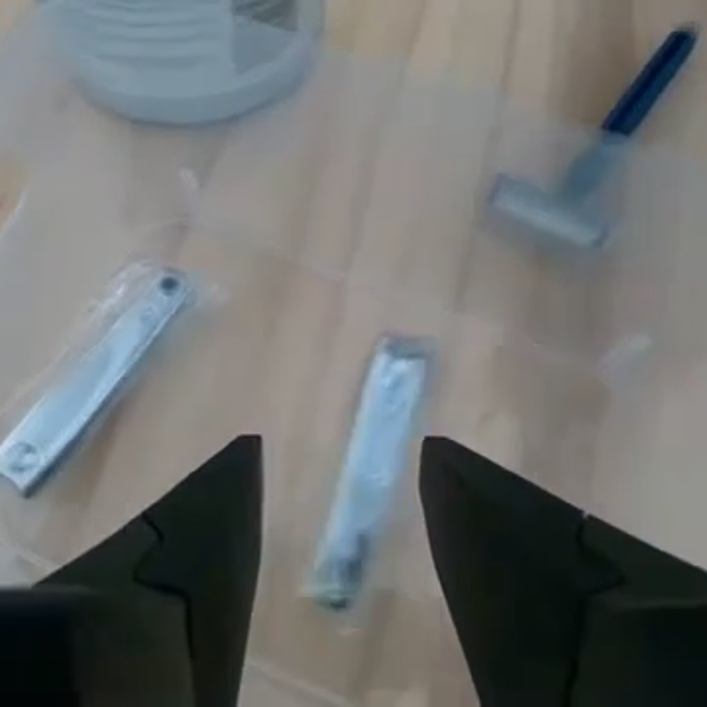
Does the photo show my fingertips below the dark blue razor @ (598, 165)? Yes
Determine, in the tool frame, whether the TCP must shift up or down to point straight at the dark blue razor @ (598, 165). Up
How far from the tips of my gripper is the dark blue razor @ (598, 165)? Approx. 6.9 inches
